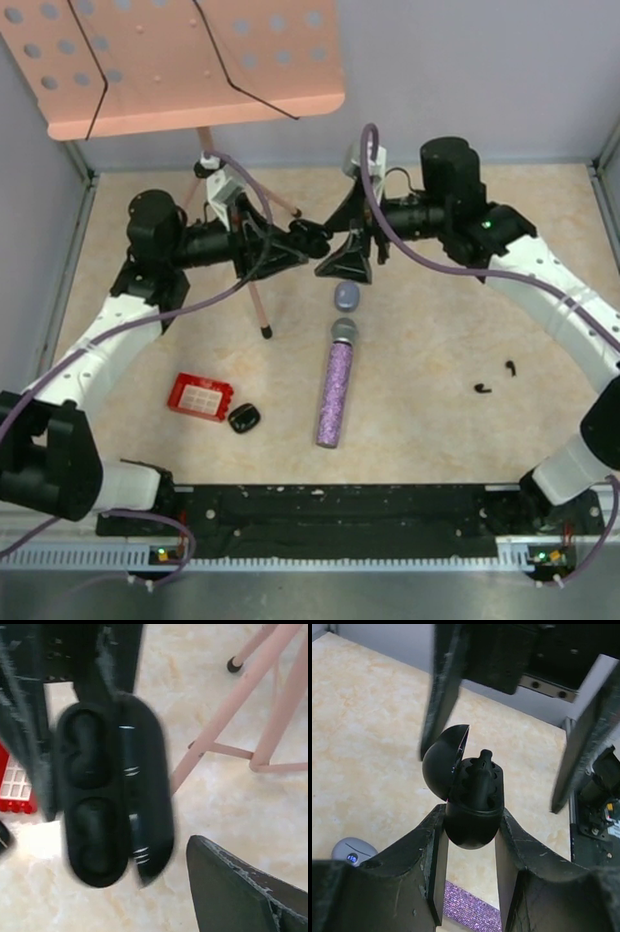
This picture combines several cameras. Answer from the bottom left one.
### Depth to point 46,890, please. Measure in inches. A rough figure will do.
17 inches

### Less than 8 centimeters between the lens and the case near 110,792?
no

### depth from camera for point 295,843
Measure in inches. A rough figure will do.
18 inches

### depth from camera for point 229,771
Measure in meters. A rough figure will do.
0.51 meters

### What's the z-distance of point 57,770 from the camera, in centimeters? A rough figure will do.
14 centimeters

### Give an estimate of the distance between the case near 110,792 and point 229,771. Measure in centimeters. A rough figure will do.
39 centimeters

